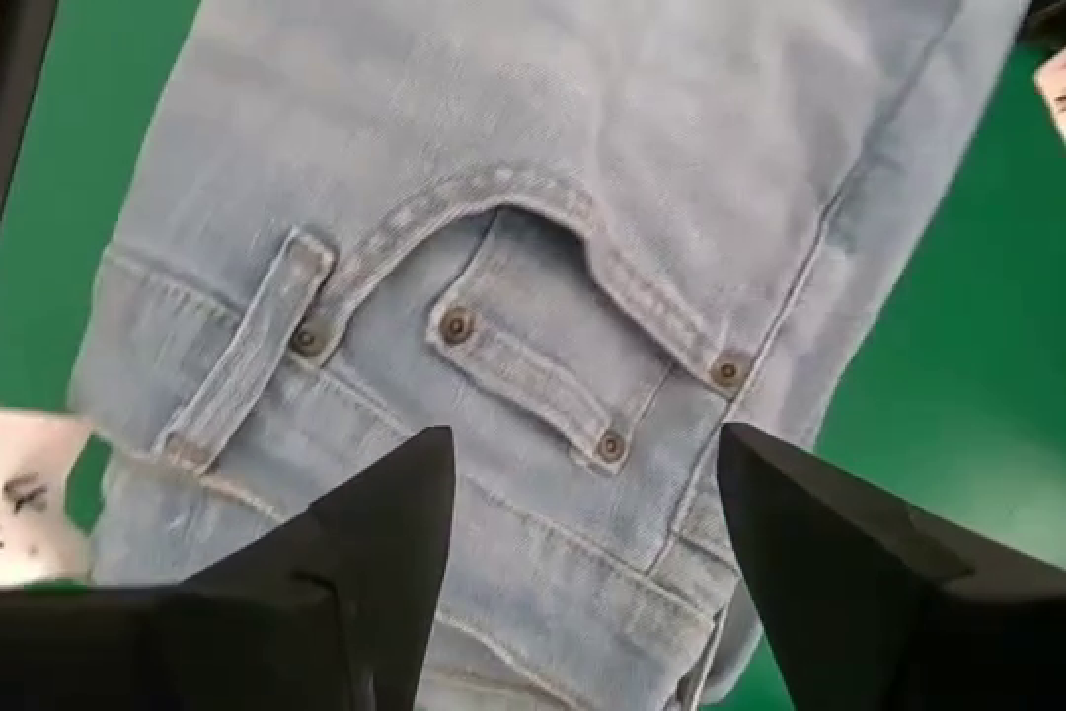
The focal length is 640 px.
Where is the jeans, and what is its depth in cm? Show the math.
Position in the image: (727, 178)
Edge pixels: (81, 354), (851, 354)
Apparent size = 851 − 81 = 770 px
True size ≈ 21.4 cm
Depth = focal length × true size ÷ apparent size = 640 × 21.4 ÷ 770 = 17.8 cm
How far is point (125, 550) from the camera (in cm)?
14.9
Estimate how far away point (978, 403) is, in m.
0.303
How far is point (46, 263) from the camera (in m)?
0.178
